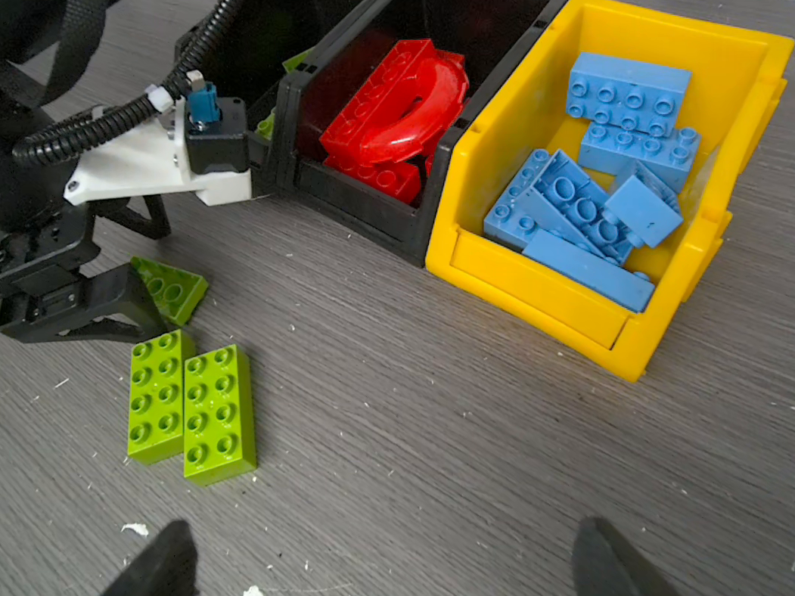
Along a one-metre shelf, which could you line up fewer of, end to end: the yellow plastic bin seen at [735, 61] or the green brick seen at [221, 454]?
[A] the yellow plastic bin
[B] the green brick
Answer: A
Held at the same distance in front of a wrist camera, which would block more of the view, the green brick seen at [221, 454] or the yellow plastic bin seen at [735, 61]?
[A] the green brick
[B] the yellow plastic bin
Answer: B
